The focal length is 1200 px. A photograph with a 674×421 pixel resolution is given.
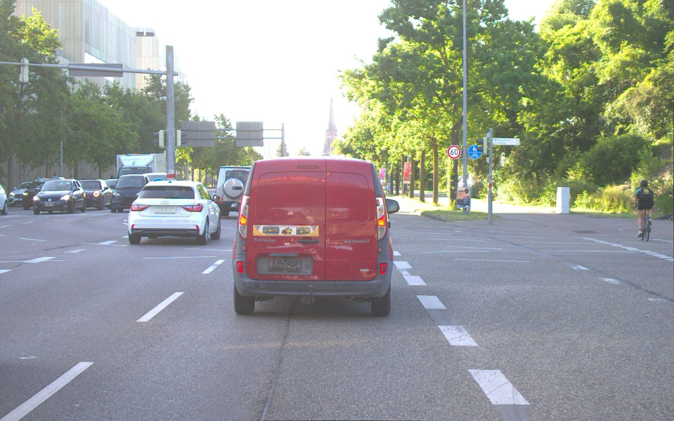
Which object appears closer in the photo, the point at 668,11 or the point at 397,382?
the point at 397,382

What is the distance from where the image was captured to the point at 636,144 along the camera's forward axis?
5884cm

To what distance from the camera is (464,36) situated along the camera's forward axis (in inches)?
2027

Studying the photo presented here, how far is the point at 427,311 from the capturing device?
1368 cm

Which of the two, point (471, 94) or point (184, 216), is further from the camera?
point (471, 94)

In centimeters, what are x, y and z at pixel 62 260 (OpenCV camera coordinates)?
(-456, 90, 2011)

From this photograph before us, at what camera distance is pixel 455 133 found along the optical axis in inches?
2350

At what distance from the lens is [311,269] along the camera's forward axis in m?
12.4

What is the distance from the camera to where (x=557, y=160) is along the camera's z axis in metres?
72.4

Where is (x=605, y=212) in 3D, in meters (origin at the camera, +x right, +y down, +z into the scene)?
(10.90, 0.25, 48.36)

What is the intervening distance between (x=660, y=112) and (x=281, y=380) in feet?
181

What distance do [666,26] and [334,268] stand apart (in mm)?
56925

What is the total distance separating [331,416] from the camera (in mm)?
7789

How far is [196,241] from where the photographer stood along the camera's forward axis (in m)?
26.6

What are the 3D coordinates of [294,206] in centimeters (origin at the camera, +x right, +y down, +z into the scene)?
(-42, 1, 1243)

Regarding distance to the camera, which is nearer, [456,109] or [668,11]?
[456,109]

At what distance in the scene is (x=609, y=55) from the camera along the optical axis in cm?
7326

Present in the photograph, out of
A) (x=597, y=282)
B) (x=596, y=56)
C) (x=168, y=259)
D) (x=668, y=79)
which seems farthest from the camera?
(x=596, y=56)

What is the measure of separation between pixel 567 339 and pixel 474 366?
2126 mm

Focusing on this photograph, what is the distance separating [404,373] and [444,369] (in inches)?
17.2

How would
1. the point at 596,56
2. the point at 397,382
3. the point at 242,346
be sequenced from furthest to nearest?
the point at 596,56 → the point at 242,346 → the point at 397,382

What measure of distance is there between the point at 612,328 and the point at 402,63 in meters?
43.1

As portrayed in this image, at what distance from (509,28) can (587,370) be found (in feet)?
148
